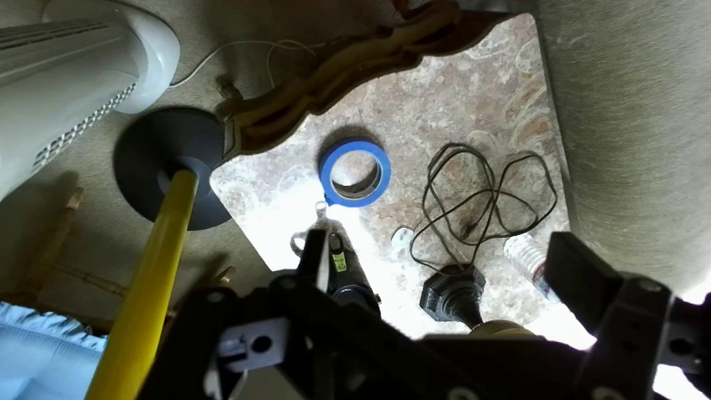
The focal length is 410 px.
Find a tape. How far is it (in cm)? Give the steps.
Location: (356, 195)
Opposite edges: (319, 172), (390, 172)
Size in the image = 390 - 319 = 71 px
Real size ≈ 10.8 cm
Distance from the camera = focal length · real size / size in the image = 410 · 10.8 / 71 = 62.4 cm
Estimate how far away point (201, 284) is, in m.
1.32
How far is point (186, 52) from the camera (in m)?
1.05
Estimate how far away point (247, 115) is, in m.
0.72
